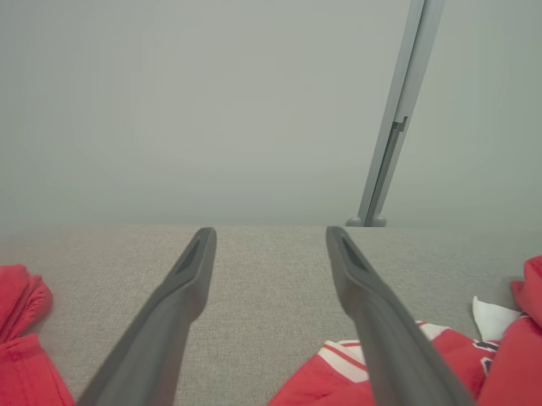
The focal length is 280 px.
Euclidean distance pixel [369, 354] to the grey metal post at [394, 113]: 0.67 meters
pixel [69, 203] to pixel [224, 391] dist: 0.61 meters
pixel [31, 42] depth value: 0.48 meters
